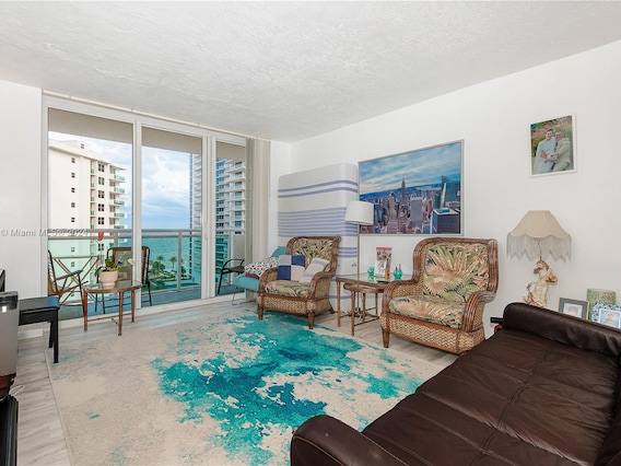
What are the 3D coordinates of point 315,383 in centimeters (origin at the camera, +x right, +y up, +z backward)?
(3, -111, -230)

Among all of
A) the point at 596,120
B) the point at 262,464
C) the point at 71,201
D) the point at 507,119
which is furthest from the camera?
the point at 71,201

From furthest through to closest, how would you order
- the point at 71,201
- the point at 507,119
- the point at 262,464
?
1. the point at 71,201
2. the point at 507,119
3. the point at 262,464

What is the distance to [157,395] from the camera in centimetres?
211

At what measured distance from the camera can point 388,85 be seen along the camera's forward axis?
3286mm

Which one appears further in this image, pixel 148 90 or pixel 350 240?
pixel 350 240

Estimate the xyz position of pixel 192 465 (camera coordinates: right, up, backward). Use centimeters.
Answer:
(-58, -114, -149)

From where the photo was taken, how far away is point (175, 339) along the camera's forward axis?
10.5 feet

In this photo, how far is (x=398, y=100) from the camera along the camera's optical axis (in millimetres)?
3651

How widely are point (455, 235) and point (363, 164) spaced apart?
1539mm

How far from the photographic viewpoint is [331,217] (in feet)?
14.4

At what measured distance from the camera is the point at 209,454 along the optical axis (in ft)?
5.13

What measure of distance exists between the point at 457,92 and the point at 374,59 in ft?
3.98

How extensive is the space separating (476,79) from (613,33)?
0.96m

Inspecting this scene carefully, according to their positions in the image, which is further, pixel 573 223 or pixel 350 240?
pixel 350 240

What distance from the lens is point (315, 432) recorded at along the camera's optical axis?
83 cm

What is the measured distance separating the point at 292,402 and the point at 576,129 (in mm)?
3131

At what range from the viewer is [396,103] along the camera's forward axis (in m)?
3.75

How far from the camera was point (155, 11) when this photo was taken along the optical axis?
208 cm

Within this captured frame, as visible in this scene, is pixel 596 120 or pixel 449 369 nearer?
pixel 449 369

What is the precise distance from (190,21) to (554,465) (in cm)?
298

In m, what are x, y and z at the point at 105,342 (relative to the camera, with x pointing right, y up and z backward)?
(-2.09, -1.12, -3.06)

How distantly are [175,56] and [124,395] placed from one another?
2.72 metres
